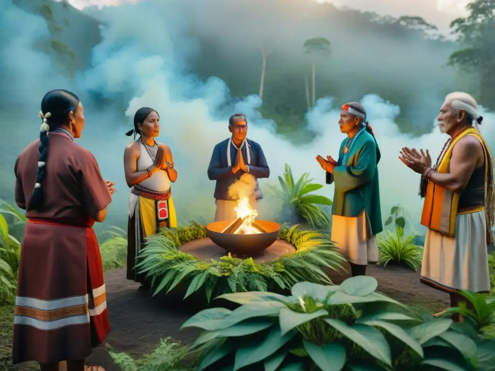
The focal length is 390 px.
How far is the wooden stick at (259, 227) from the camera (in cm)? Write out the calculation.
Edges: (252, 223), (265, 232)
Physical span ≈ 18.3 cm
Span in pixels = √((265 − 252)² + (232 − 223)²) = 16 px
Depth = focal length × physical span / span in pixels = 390 × 18.3 / 16 = 446.1 cm
